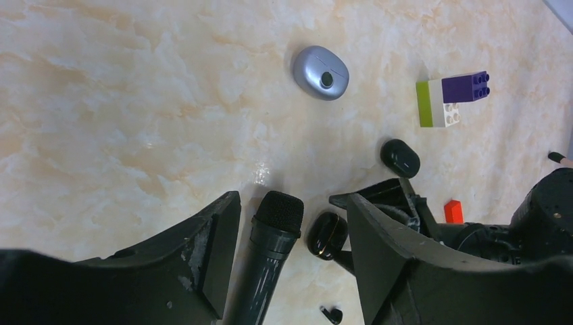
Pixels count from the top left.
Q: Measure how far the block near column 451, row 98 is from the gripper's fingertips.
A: approx. 31.7 cm
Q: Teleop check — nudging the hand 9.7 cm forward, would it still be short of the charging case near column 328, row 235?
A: no
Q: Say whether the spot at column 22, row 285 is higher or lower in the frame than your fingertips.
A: lower
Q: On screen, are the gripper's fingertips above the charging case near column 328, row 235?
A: yes
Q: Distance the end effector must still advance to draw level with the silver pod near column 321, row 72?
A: approx. 17.8 cm
